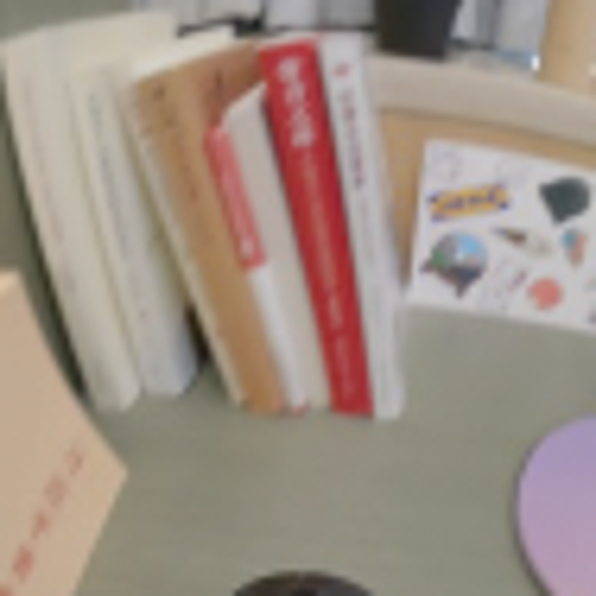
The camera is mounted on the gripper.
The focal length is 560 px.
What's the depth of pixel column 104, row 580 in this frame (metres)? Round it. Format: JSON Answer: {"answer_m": 0.26}
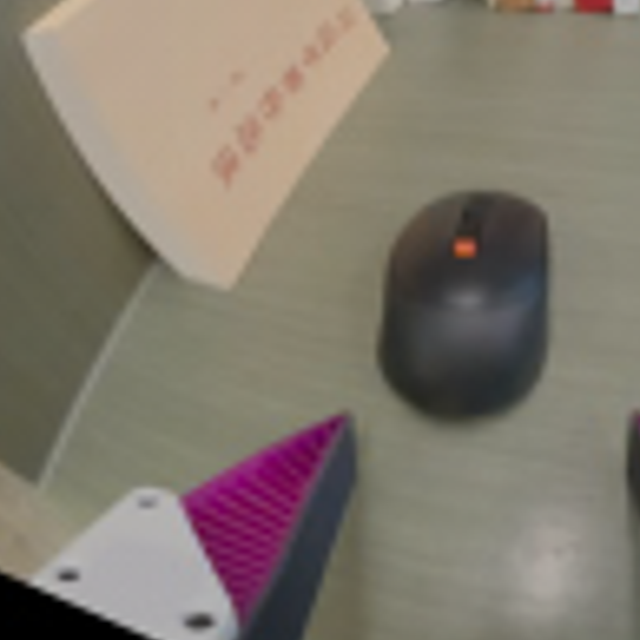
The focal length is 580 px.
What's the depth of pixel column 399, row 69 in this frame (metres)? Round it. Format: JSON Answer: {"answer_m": 0.36}
